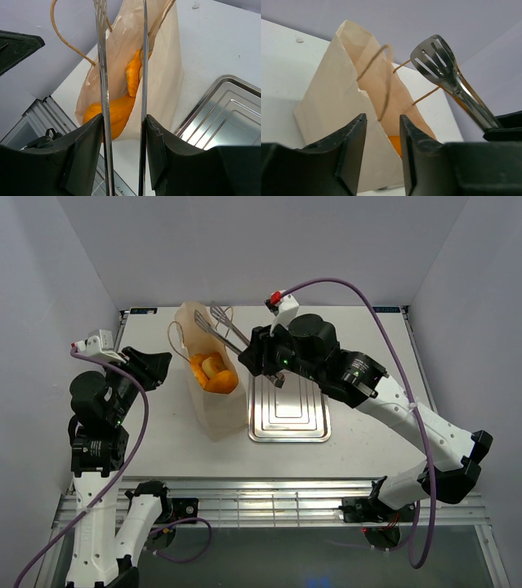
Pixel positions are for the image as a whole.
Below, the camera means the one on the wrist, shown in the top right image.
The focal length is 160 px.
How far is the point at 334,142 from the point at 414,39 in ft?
2.508

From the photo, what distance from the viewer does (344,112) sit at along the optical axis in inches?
10.87

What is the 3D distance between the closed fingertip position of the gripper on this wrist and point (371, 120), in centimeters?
8.5

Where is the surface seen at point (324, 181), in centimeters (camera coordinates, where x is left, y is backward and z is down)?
(2.5, -6.2, 3.2)

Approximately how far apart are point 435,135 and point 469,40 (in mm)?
524

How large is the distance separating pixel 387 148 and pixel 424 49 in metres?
0.142

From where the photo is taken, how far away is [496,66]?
32.67 inches

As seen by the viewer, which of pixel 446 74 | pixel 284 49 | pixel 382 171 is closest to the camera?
pixel 446 74

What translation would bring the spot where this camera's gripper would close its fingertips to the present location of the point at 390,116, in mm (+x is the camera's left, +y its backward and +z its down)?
(-9, -184, 19)

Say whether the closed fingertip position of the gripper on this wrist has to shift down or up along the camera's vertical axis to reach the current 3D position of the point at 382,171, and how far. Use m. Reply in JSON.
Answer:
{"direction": "down", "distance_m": 0.089}

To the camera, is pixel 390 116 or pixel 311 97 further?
pixel 311 97

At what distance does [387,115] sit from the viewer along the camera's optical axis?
339mm

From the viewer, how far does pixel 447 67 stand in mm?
208

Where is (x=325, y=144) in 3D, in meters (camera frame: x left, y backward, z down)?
(0.031, -0.079, 0.022)

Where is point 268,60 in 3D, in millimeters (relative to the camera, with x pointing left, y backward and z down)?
(376, -497, -123)

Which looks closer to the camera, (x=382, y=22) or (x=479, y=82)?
(x=382, y=22)

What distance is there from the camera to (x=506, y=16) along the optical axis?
73.7 cm

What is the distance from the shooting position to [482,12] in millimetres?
696

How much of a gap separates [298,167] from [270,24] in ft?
2.342

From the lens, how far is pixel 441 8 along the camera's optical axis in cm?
64.9

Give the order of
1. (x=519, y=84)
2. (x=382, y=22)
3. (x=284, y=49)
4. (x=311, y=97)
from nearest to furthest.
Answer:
(x=311, y=97) < (x=284, y=49) < (x=382, y=22) < (x=519, y=84)

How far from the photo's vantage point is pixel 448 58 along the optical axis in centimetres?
20.4

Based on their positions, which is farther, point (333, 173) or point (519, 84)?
point (519, 84)

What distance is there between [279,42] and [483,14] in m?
0.835

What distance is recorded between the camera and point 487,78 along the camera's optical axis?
33.85 inches

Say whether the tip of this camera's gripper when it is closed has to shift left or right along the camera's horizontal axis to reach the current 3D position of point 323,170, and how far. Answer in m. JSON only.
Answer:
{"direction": "left", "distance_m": 0.018}

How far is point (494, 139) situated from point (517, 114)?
68 mm
